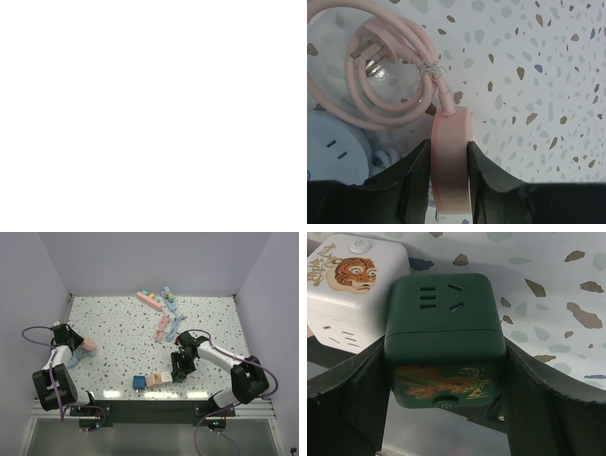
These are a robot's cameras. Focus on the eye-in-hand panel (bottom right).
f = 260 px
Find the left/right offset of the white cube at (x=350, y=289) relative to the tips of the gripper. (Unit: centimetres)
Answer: Maybe 5.1 centimetres left.
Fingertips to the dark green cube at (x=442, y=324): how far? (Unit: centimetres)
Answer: The dark green cube at (x=442, y=324) is 3.2 centimetres away.
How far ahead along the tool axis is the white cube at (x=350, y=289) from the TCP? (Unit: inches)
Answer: 0.5 inches ahead.
